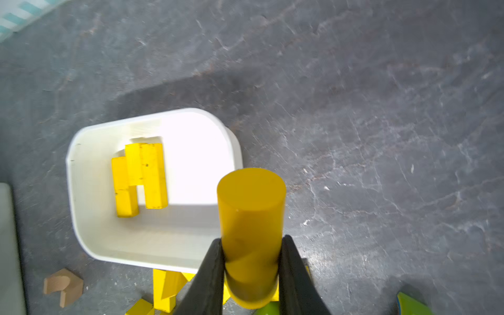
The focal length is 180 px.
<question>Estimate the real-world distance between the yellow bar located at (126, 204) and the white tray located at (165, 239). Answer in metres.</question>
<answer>0.086 m</answer>
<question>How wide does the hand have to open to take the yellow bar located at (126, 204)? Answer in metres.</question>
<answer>0.032 m</answer>
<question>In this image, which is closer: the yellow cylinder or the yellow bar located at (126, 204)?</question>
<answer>The yellow cylinder</answer>
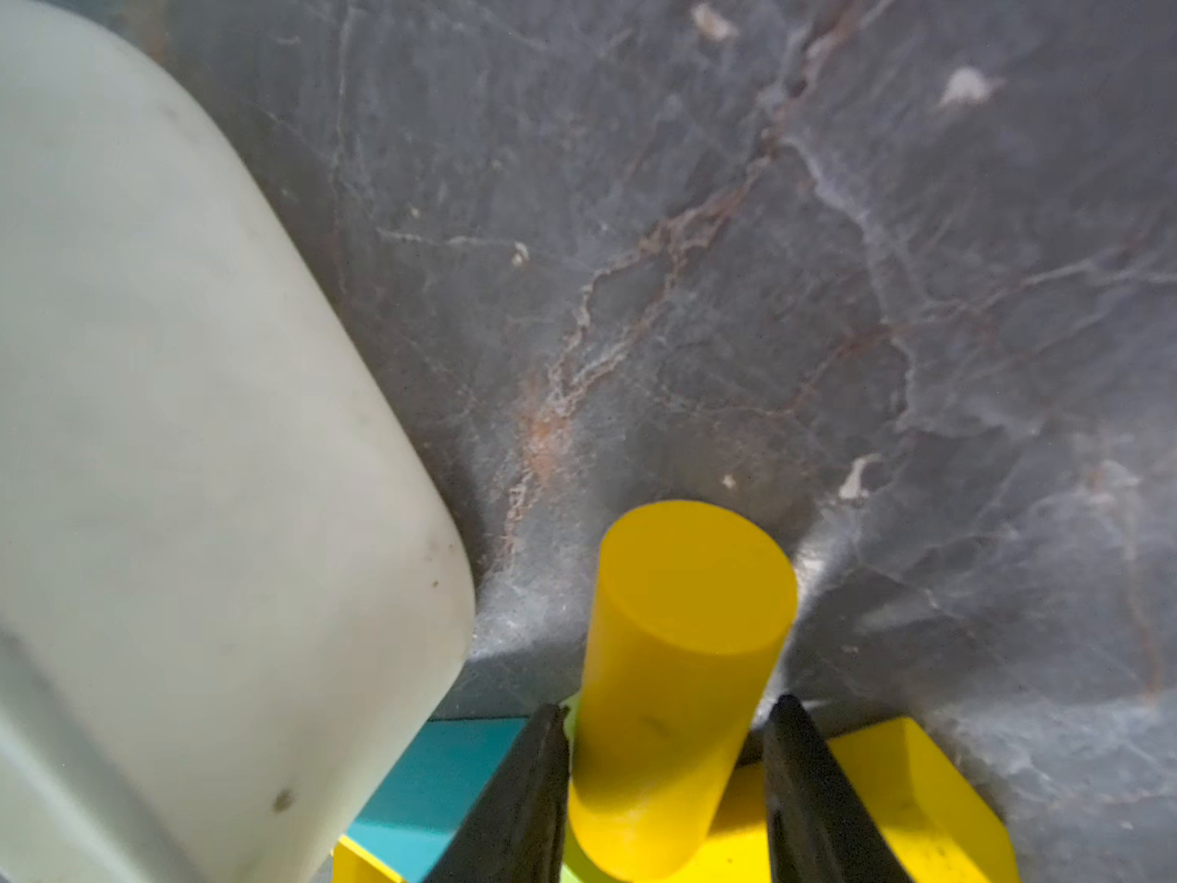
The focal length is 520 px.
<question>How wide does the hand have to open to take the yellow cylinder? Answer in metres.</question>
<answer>0.027 m</answer>
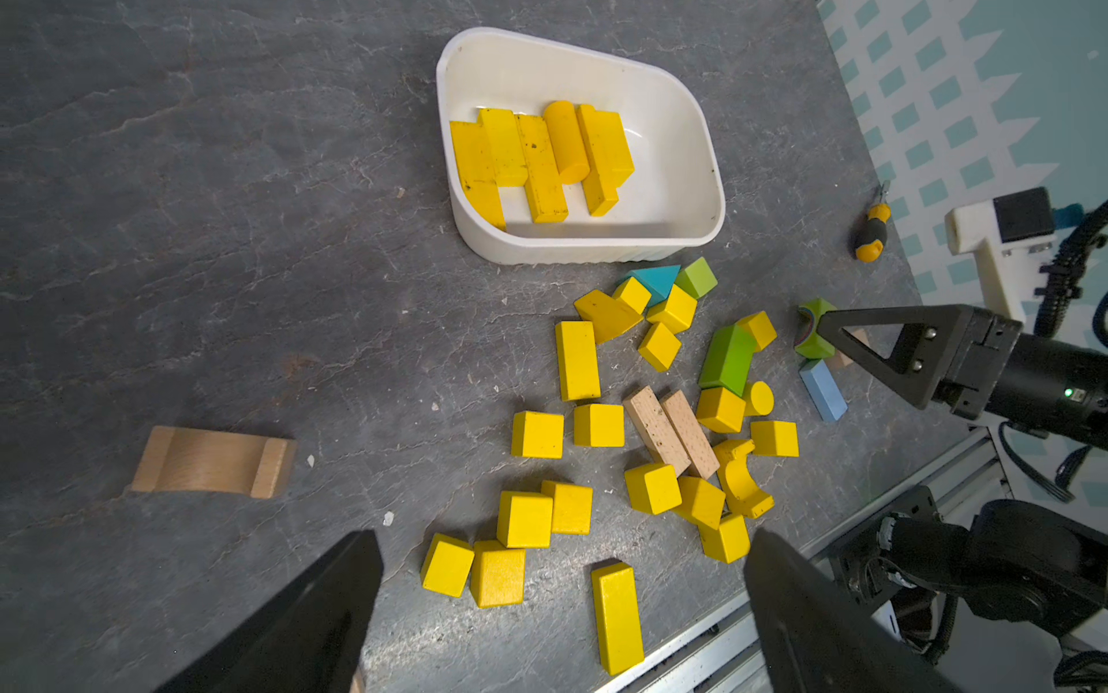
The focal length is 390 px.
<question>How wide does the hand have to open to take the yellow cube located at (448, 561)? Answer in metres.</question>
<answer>0.028 m</answer>
